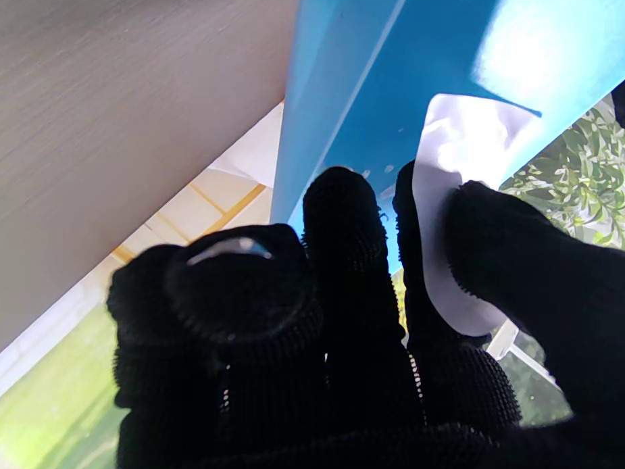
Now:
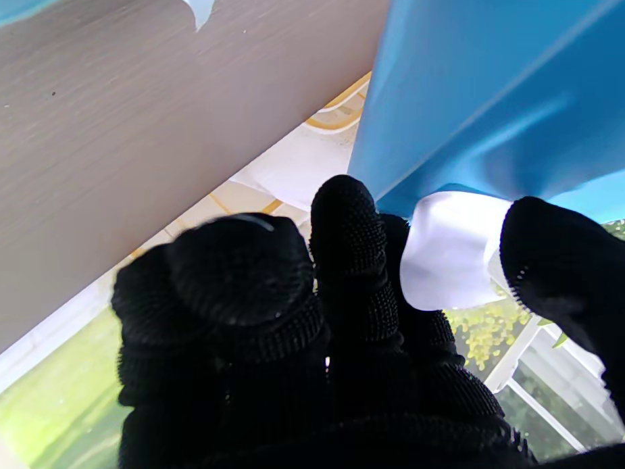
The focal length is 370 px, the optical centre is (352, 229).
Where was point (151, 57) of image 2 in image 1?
[100, 27]
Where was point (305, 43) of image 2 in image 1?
[271, 12]
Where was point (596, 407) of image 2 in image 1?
hidden
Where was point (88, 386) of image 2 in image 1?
[82, 391]
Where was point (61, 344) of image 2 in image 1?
[48, 351]
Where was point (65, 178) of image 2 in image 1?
[24, 170]
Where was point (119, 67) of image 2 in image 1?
[64, 39]
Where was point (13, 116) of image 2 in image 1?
out of view
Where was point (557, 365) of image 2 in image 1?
hidden
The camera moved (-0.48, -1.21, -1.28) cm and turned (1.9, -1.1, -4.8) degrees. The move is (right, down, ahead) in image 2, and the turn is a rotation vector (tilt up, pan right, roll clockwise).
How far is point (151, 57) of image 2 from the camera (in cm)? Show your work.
Match in image 1: (100, 27)
Lens distortion: small
With the camera's turn undone = (100, 27) rotated by (-1.9, 1.1, 4.8) degrees = (131, 26)
Parallax in y = 26 - 57 = -31 px
Pixels from centre = 26 - 229 = -203 px
Depth = (focal length * move down - pixels from centre * move ahead) / parallax = (370 * (-1.21) - (-203) * (-1.28)) / (-31) = (-447.7 - 259.84) / (-31) = -707.54 / (-31) = 22.8 cm
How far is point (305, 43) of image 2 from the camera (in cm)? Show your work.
Match in image 1: (271, 12)
Lens distortion: small
With the camera's turn undone = (271, 12) rotated by (-1.9, 1.1, 4.8) degrees = (297, 23)
Parallax in y = 23 - 43 = -20 px
Pixels from centre = 23 - 229 = -206 px
Depth = (focal length * move down - pixels from centre * move ahead) / parallax = (370 * (-1.21) - (-206) * (-1.28)) / (-20) = (-447.7 - 263.68) / (-20) = -711.38 / (-20) = 35.6 cm
